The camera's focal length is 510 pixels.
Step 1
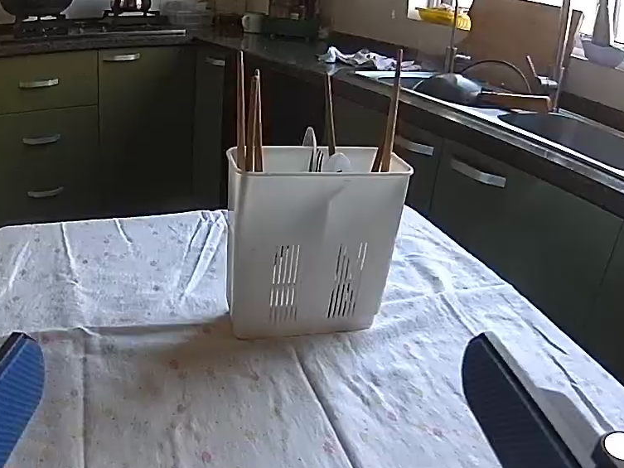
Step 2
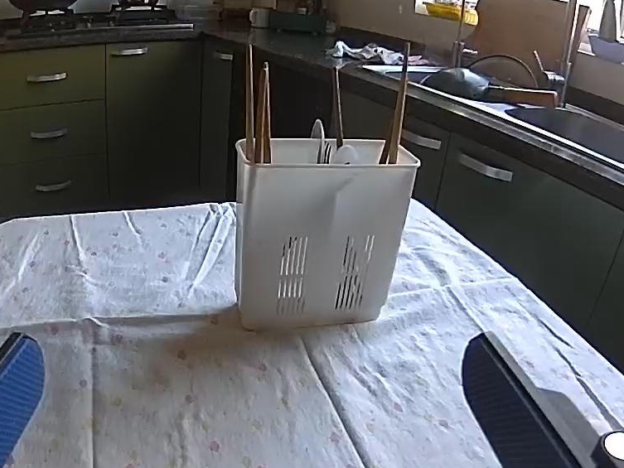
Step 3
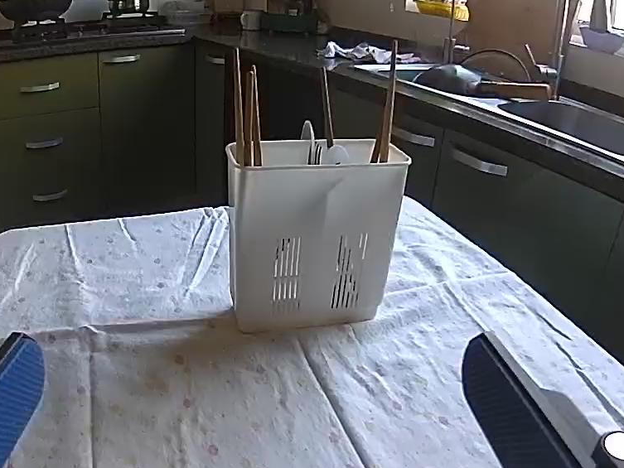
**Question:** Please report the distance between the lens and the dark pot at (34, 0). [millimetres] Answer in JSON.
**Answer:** {"value_mm": 1763}

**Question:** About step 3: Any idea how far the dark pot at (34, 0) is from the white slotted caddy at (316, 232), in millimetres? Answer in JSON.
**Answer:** {"value_mm": 1815}

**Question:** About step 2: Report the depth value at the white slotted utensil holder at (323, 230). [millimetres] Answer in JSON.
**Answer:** {"value_mm": 403}

